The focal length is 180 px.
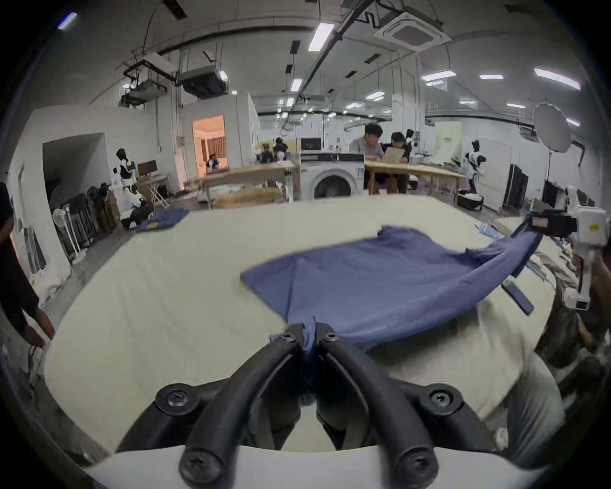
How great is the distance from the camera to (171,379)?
0.562 ft
